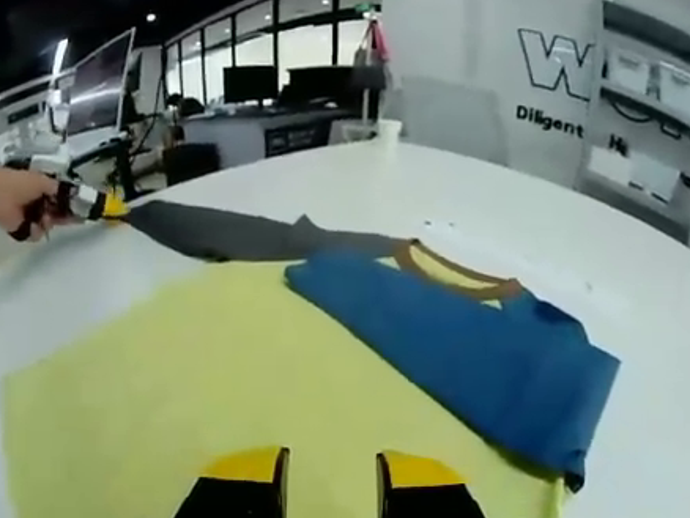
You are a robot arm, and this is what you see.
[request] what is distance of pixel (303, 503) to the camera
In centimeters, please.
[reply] 13.4 cm
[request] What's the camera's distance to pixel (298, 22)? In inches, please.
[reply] 135.4 in
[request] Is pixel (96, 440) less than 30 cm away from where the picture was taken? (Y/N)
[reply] Y
